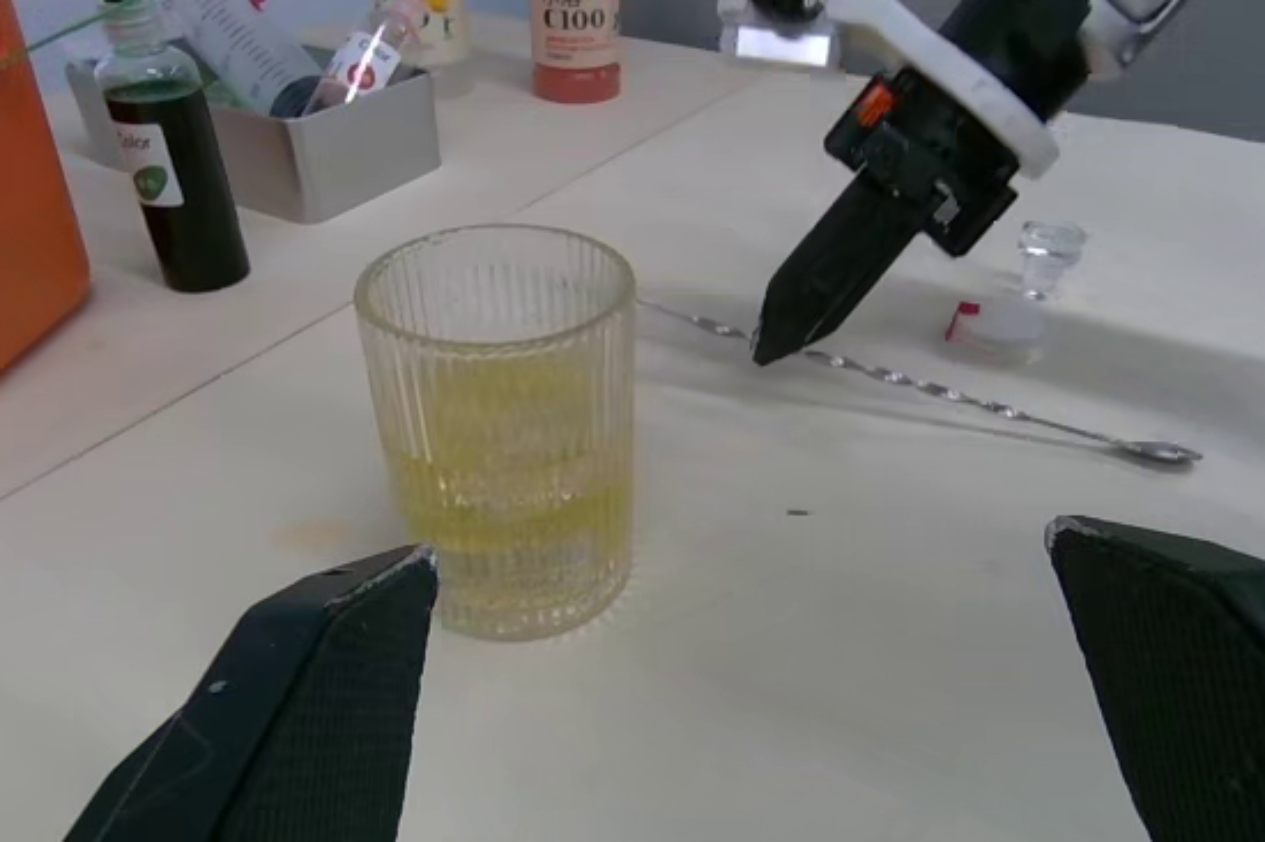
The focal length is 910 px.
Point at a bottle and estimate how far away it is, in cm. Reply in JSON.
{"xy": [557, 40], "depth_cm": 61.5}
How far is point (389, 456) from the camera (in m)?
0.239
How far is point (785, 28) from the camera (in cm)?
27.5
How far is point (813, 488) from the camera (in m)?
0.307
